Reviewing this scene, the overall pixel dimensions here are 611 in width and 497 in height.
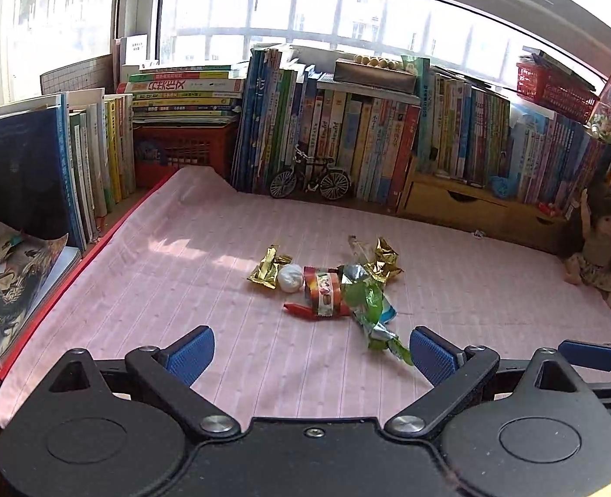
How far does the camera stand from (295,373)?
34.4 cm

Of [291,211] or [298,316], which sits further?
[291,211]

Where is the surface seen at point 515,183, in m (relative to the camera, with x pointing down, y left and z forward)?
(-0.145, -0.467, 0.608)

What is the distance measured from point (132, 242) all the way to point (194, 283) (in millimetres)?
125

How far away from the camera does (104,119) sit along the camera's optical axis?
46.9 centimetres

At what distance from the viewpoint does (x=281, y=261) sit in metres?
0.476

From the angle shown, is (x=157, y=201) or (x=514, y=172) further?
(x=514, y=172)

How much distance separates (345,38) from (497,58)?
430mm

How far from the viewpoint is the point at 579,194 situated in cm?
57.7

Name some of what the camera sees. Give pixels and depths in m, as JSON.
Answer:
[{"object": "pink bed", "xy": [142, 281], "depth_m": 0.420}]

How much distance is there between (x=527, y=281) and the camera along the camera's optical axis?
20.97 inches

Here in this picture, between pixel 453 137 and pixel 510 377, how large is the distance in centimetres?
66.0

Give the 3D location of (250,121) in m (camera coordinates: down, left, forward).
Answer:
(-0.245, 0.107, 0.594)

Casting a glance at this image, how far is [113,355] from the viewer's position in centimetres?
32.0

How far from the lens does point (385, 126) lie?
607 millimetres

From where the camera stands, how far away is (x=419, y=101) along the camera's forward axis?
0.553 metres

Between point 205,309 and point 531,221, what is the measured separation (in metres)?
0.705

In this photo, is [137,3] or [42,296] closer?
[42,296]
